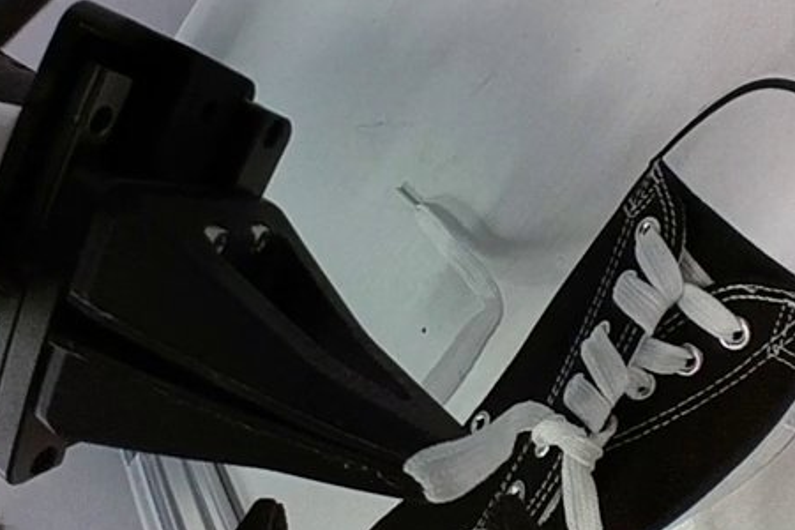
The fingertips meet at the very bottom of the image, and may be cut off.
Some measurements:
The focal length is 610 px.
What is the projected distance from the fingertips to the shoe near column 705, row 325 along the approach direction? 2.3 in
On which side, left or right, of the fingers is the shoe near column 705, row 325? Right
